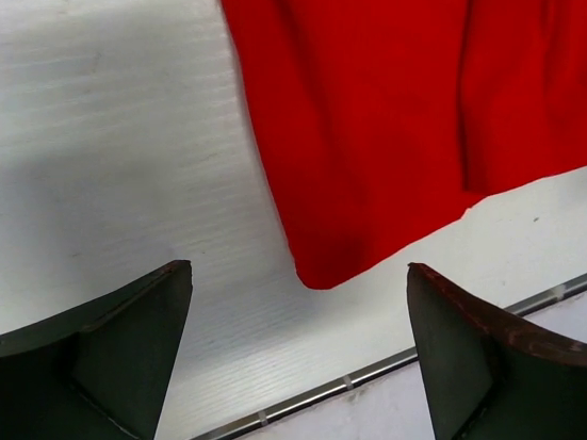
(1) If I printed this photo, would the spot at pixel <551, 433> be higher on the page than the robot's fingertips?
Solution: no
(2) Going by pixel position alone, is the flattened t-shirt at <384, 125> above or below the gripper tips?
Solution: above
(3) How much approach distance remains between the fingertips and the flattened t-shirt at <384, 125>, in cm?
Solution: around 4.8 cm
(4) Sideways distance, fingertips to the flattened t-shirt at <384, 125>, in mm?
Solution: right by 32 mm
